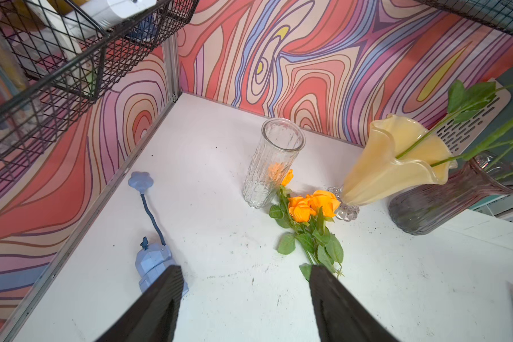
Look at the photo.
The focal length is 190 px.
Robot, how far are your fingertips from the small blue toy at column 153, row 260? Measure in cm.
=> Around 27.0 cm, I'd say.
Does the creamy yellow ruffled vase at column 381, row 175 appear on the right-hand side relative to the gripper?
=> Yes.
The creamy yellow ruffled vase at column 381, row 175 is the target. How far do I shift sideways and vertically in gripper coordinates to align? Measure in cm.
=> It's 24.7 cm right and 7.8 cm down.
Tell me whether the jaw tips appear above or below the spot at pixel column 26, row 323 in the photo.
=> The jaw tips appear above the spot at pixel column 26, row 323 in the photo.
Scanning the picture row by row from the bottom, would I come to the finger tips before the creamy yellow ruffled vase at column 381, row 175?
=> Yes.
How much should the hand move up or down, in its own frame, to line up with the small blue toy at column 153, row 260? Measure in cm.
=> It's 17.3 cm down in the gripper's frame.
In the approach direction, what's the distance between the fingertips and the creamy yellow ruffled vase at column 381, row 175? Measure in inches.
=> Roughly 9.5 in.
